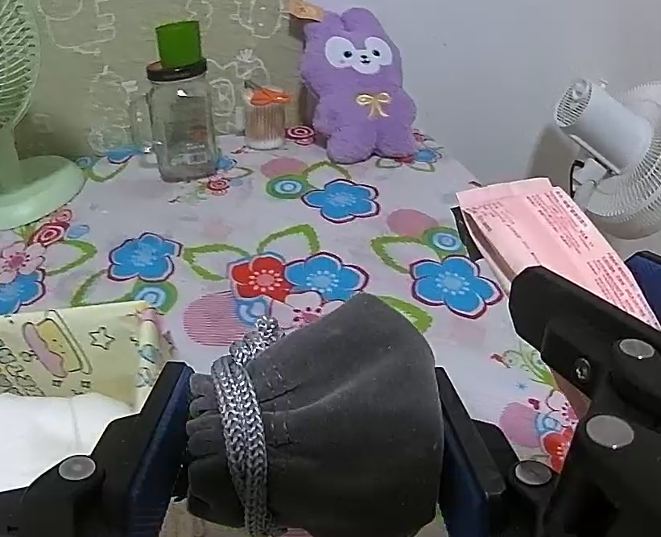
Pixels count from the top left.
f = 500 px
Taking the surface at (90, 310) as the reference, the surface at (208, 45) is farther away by 376 mm.
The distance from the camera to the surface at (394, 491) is 88 mm.
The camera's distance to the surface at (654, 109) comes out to 681 mm.
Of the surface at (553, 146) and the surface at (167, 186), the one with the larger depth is the surface at (553, 146).
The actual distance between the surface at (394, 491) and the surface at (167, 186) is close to 547 mm.
